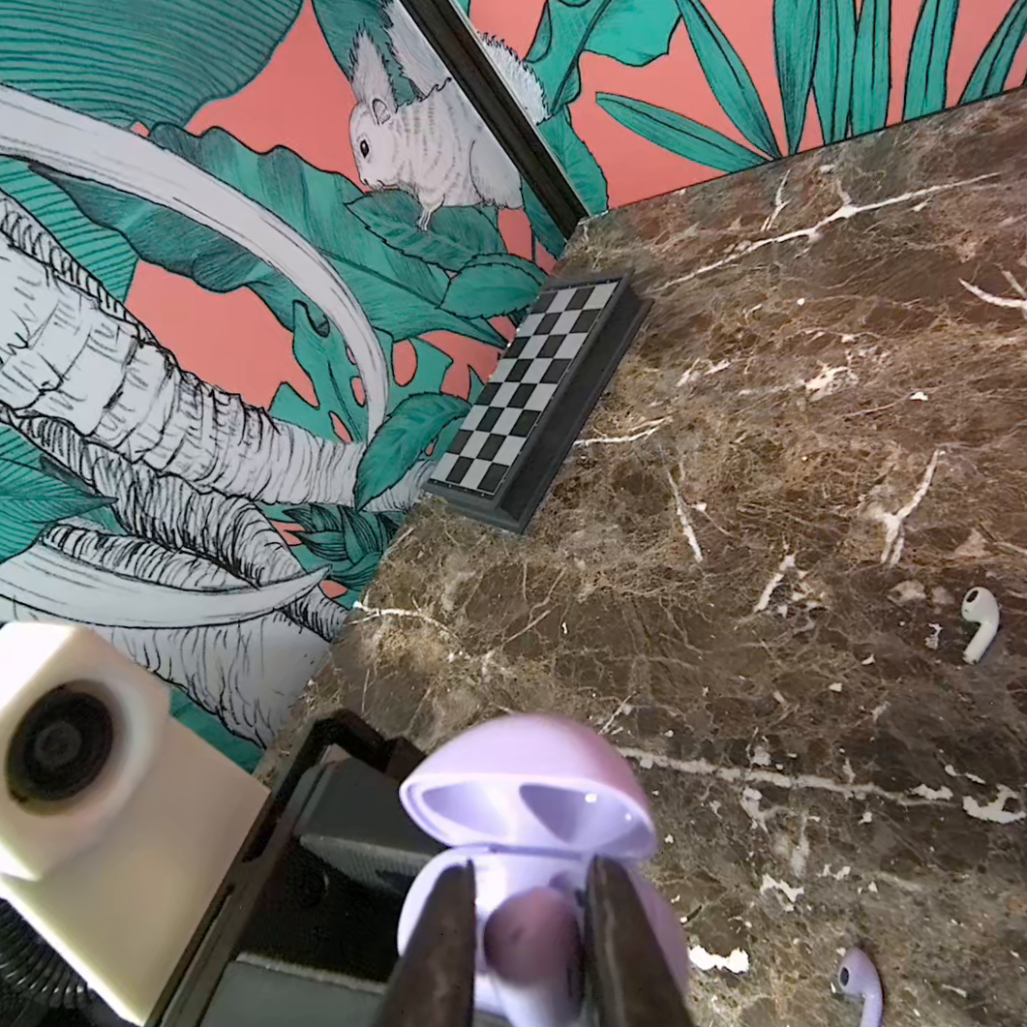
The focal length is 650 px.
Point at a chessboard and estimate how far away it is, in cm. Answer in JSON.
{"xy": [502, 461], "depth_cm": 57.2}
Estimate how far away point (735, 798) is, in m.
0.339
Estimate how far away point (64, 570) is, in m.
0.561
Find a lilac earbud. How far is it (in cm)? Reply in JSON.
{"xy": [857, 981], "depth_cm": 26.6}
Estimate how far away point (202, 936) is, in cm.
15.1
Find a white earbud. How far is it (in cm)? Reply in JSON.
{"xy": [980, 610], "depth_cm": 30.2}
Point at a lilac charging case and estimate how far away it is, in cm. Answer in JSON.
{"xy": [528, 796], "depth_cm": 10.7}
